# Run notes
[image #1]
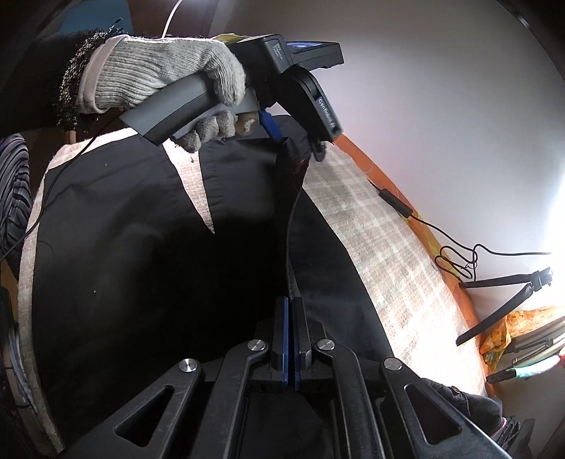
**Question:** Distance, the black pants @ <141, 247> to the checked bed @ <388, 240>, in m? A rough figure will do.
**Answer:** 0.30 m

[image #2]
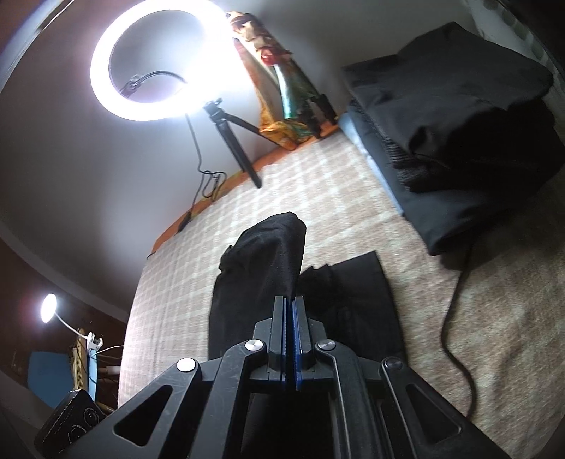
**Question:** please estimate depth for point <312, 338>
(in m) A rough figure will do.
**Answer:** 0.09 m

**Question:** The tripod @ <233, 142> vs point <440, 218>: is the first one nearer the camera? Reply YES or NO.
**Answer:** NO

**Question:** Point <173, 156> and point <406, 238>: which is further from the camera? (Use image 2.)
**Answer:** Point <173, 156>

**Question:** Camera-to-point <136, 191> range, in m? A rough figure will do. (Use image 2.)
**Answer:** 0.53 m

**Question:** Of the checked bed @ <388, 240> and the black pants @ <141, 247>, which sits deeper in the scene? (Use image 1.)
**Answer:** The checked bed

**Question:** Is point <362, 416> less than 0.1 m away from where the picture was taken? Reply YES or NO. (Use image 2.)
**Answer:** YES

